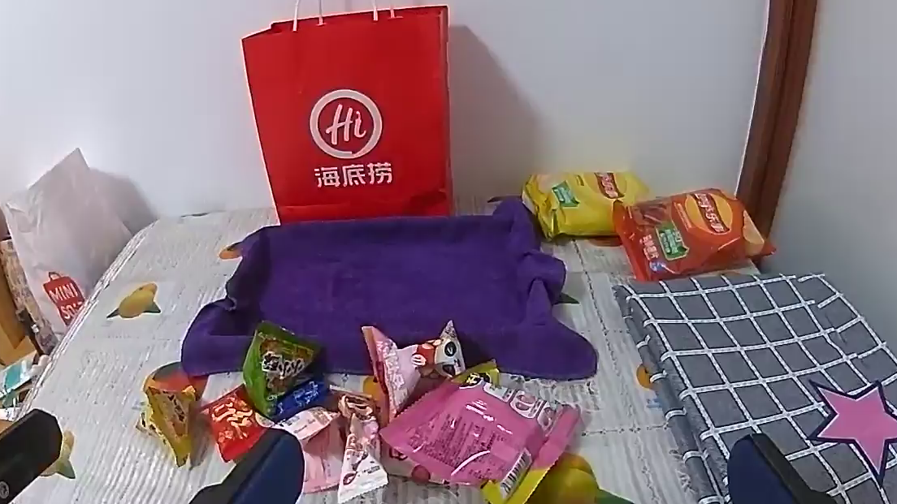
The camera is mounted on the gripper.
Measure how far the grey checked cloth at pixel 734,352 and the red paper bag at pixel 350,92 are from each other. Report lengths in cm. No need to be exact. 47 cm
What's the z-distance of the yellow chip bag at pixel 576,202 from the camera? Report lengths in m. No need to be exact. 0.60 m
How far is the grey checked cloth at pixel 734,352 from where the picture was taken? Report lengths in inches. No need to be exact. 17 in
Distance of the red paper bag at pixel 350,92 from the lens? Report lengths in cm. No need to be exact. 49 cm
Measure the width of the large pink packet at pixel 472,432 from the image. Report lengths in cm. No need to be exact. 8 cm
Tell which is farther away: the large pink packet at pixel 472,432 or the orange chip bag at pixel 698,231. The orange chip bag
